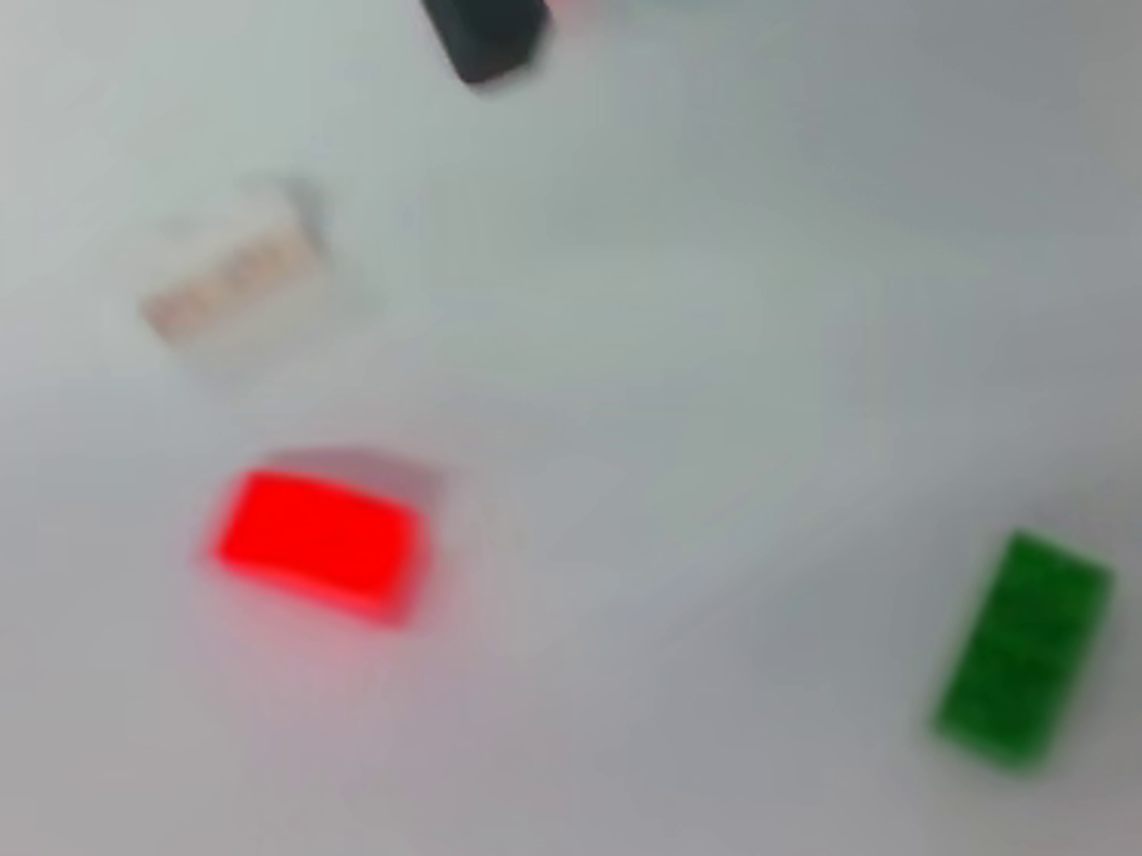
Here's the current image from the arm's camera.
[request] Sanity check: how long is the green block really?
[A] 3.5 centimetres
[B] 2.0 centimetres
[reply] A
